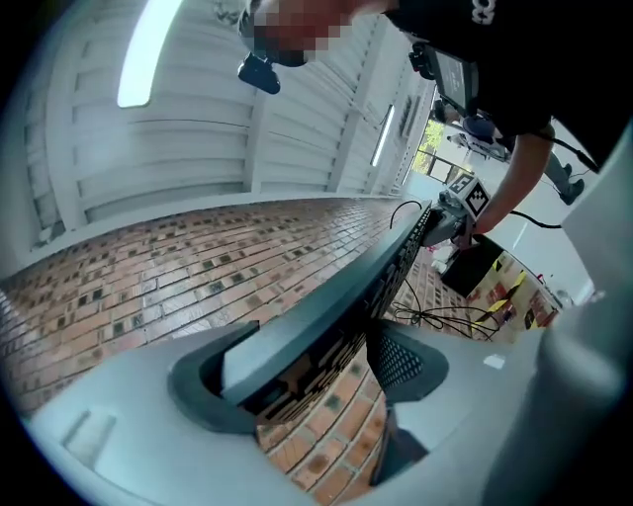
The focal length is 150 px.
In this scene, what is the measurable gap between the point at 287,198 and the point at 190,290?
1246mm

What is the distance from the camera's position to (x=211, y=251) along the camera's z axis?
1.899ft

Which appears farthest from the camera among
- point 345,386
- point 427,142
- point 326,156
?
point 427,142

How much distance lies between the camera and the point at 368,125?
7.893ft

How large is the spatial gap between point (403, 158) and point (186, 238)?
18.999ft

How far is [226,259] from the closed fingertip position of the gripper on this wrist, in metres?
0.60

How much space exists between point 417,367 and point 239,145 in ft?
5.73

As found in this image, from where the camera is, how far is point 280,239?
31.58 inches

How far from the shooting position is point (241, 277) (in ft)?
1.71

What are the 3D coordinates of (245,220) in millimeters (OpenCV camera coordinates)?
(-434, -176, 876)

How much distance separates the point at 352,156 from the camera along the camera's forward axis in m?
2.65

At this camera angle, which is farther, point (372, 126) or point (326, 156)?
point (372, 126)

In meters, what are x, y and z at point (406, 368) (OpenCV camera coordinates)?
(0.056, 0.074, 0.070)

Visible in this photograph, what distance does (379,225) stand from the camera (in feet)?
5.00

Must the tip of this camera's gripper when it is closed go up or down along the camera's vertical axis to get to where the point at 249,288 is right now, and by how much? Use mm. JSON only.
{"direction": "down", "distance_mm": 85}

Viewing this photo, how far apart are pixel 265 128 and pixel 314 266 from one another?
4.421ft

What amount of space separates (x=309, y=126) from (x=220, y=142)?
113.0 cm

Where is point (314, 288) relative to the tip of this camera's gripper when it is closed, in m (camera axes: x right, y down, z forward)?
(-0.014, 0.101, 0.467)

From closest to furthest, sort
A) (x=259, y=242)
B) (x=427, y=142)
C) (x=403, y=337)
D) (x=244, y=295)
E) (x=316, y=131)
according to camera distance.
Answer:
(x=403, y=337) → (x=244, y=295) → (x=259, y=242) → (x=316, y=131) → (x=427, y=142)

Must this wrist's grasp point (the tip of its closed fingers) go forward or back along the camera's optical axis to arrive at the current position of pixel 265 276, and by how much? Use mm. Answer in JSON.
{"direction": "forward", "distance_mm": 450}

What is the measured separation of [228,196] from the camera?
1157mm

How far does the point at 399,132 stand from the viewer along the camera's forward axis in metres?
3.43

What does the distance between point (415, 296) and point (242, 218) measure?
1098 millimetres

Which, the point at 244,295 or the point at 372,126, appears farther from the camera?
the point at 372,126

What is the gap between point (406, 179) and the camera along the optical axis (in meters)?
5.30

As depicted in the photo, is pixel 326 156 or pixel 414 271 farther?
pixel 326 156

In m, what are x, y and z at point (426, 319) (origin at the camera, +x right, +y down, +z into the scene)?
(0.511, 0.326, 0.558)
